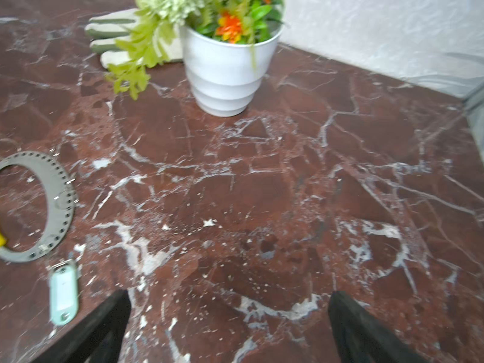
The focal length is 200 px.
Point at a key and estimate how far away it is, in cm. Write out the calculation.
Position in the image: (63, 290)
Edge pixels: (49, 292), (78, 292)
Apparent size = 78 - 49 = 29 px
True size ≈ 2.6 cm
Distance = focal length * true size / apparent size = 200 * 2.6 / 29 = 17.9 cm
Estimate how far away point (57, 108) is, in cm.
29.5
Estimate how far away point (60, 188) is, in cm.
24.3
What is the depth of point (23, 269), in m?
0.204
